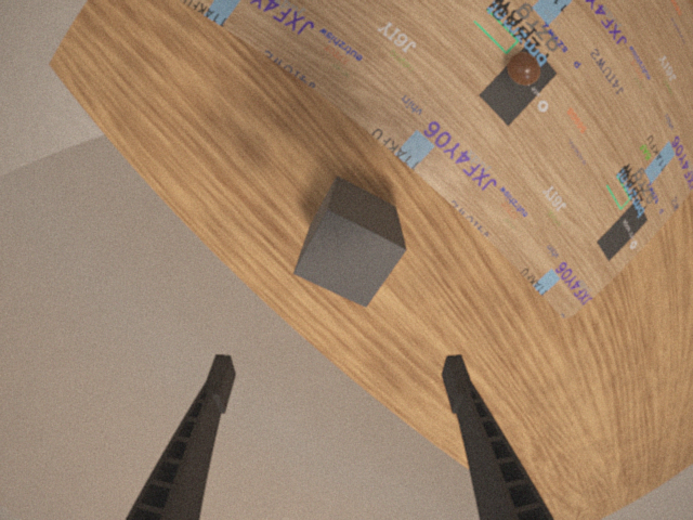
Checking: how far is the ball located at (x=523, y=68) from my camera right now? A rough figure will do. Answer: 21 cm
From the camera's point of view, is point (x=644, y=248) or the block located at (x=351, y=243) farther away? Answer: point (x=644, y=248)
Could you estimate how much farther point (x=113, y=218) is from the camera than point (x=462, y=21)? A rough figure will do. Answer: 24 cm
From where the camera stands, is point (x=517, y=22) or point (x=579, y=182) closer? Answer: point (x=517, y=22)
